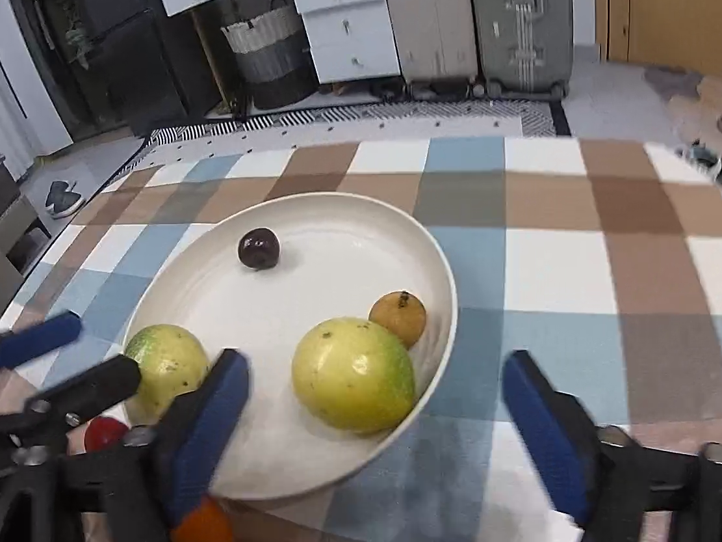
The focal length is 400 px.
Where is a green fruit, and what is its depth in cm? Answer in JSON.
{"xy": [166, 369], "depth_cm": 16.0}
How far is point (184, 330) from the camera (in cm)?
18.3
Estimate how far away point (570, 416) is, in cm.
8.0
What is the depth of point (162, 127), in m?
1.851
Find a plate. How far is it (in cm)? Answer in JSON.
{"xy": [442, 272], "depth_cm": 20.0}
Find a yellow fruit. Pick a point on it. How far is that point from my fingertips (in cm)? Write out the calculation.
Where the fingertips would meet: at (379, 365), depth: about 12.9 cm
Yellow fruit: at (352, 375), depth: about 14.5 cm
Ahead = object depth - fingertip depth = 14.5 - 12.9 = 1.6 cm
Right of the fingertips: about -1.0 cm
Down from the fingertips: about 0.9 cm
Distance = sqrt(ahead^2 + right^2 + down^2) = sqrt(1.6^2 + (-1.0)^2 + 0.9^2) = 2.1 cm
